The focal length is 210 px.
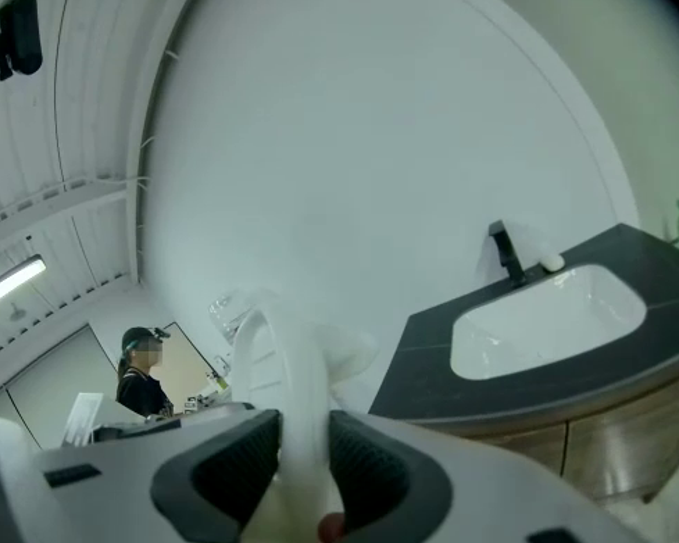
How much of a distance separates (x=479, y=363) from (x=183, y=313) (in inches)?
100.93

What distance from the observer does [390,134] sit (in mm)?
599

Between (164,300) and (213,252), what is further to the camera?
(164,300)

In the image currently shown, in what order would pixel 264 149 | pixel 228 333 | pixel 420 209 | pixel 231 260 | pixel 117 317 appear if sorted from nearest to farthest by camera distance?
pixel 420 209, pixel 264 149, pixel 228 333, pixel 231 260, pixel 117 317

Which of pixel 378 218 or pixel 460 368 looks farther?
pixel 378 218

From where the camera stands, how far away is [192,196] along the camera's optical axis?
1.11m

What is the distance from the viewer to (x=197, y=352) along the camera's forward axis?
87.10 inches

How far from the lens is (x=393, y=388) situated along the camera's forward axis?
1.501 ft

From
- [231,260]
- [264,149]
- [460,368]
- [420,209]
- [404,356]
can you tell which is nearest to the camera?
[460,368]

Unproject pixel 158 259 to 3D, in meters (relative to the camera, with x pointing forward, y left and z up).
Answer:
(1.725, 1.864, 0.194)

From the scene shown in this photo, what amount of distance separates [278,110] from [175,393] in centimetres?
296.0

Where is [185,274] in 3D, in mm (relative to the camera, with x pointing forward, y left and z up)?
(1538, 1334, 12)

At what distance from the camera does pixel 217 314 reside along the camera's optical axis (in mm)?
957

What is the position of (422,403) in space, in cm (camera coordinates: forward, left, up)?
(36.4, -17.6, -25.7)

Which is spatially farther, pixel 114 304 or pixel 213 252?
pixel 114 304

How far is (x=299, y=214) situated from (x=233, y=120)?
1.828ft

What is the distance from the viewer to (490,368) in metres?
0.41

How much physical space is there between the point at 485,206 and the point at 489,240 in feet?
0.33

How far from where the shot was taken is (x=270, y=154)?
2.607ft

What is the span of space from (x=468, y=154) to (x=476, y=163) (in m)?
0.03

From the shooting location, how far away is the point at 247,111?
2.468 ft

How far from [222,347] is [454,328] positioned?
197.5 centimetres

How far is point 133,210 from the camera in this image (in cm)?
140.0
